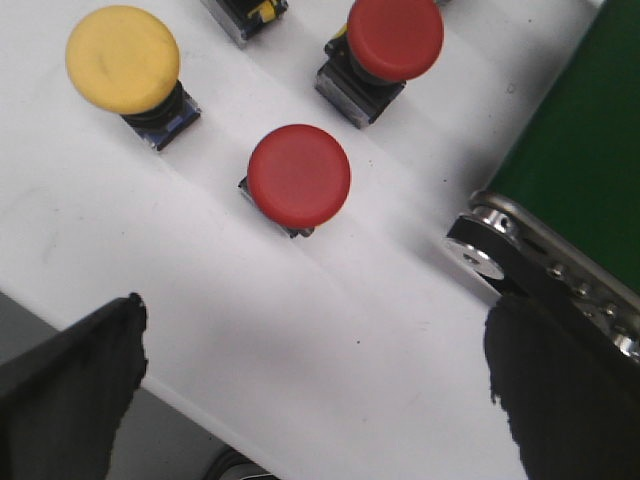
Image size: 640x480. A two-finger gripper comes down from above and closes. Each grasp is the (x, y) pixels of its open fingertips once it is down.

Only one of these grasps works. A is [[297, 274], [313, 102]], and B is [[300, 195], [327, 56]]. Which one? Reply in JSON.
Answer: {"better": "A", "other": "finger_hits_object"}

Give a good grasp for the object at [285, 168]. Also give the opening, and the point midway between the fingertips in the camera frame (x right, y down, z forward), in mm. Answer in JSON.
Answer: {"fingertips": [[232, 142], [351, 228]], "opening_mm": 61, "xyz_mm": [-12, -13, 206]}

